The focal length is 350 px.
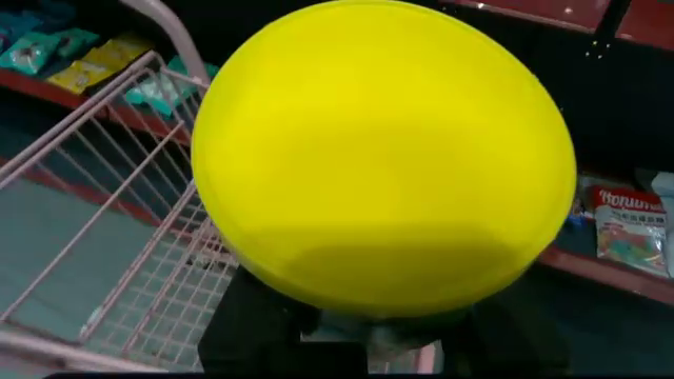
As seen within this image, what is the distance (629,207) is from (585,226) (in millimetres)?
93

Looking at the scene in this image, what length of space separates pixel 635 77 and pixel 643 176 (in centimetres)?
21.7

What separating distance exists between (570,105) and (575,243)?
303mm

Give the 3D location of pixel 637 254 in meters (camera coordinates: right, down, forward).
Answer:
(0.566, 0.108, 0.648)

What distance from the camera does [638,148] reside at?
2.562 ft

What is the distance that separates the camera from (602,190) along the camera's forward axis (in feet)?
2.316

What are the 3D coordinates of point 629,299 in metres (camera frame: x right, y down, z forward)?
(0.605, 0.213, 0.713)

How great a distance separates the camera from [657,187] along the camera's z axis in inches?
27.91

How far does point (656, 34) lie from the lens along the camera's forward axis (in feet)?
1.202

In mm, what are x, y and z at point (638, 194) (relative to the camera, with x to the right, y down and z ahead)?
(614, -6, 699)

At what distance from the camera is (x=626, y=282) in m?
0.655

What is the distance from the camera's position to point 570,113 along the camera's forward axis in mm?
757

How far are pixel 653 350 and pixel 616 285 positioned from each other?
155mm

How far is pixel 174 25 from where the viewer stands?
426 millimetres

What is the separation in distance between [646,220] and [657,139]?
0.218 meters

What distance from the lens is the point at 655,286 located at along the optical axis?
64.8cm

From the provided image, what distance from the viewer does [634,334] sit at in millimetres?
685
